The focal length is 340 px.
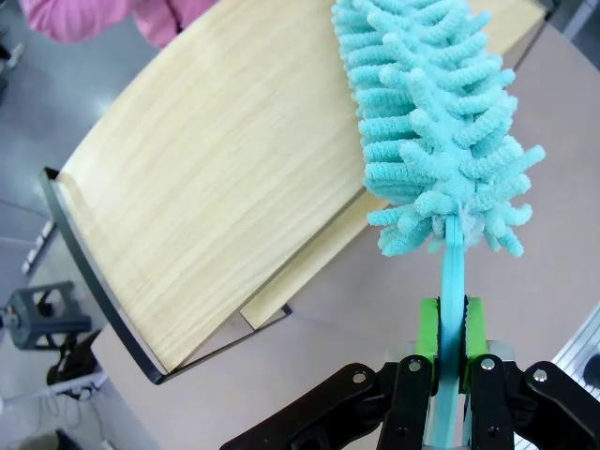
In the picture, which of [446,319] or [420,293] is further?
[420,293]

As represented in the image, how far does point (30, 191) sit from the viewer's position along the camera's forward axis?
1.288m

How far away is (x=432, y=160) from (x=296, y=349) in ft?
1.383

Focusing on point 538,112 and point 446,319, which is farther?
point 538,112

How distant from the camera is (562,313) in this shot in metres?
0.527

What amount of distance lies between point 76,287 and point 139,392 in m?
1.344

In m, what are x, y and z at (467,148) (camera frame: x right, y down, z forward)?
(0.073, -0.043, 0.139)

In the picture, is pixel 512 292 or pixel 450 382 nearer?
pixel 450 382

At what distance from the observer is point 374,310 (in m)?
0.516

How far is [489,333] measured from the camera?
524 mm

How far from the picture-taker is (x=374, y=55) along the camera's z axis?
6.07 inches

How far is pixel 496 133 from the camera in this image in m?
0.136

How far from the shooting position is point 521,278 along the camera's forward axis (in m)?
0.542

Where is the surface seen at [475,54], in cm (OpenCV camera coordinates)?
(8.8, -9.8, 14.2)

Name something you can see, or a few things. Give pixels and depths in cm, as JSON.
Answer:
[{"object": "duster", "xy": [437, 123], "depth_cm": 13.4}]

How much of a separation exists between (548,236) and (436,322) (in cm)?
59.8

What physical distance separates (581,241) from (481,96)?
62.2 centimetres

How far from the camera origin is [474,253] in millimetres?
541
